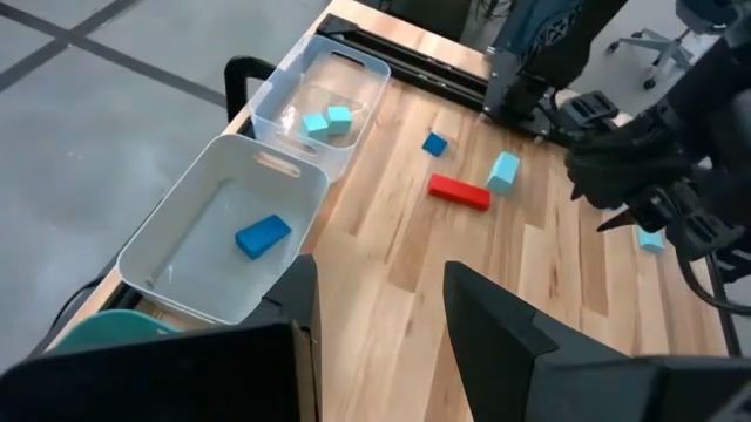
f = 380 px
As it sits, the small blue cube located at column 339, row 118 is 31 millimetres tall.
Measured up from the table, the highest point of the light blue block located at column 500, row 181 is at 28 millimetres.
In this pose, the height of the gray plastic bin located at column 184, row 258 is 67 millimetres.
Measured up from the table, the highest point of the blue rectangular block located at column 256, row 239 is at 25 millimetres.
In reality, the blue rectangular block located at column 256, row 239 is 34 millimetres wide.
